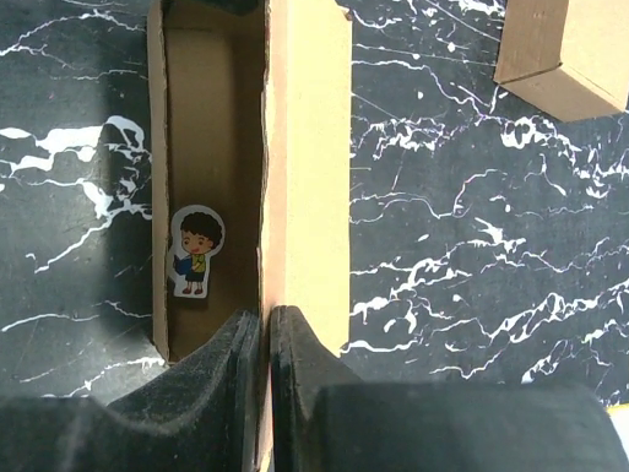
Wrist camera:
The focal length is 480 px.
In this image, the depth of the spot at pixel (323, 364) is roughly 93 mm.
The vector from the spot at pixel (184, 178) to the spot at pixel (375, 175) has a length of 137 mm.
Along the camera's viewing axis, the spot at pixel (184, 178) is 258 mm out.
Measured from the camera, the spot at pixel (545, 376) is 441 mm away.
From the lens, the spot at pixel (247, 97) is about 257 mm away.
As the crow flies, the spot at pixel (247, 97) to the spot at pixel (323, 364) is 195 mm.
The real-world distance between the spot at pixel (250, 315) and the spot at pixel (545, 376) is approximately 398 mm.
